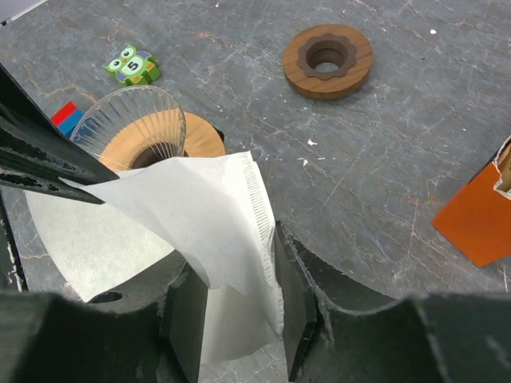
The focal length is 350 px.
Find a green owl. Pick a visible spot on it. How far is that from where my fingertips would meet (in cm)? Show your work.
Where the fingertips would meet: pixel (242, 231), depth ≈ 15.0 cm
Green owl: pixel (131, 67), depth ≈ 45.3 cm
Ahead = object depth − fingertip depth = 45.3 − 15.0 = 30.3 cm
Right of the fingertips ≈ -14.9 cm
Down from the fingertips ≈ -18.2 cm
Straight-line distance = √(ahead² + right² + down²) = √(30.3² + (-14.9)² + (-18.2)²) = 38.4 cm
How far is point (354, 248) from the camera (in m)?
0.33
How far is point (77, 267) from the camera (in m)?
0.16
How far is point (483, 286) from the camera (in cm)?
29.5
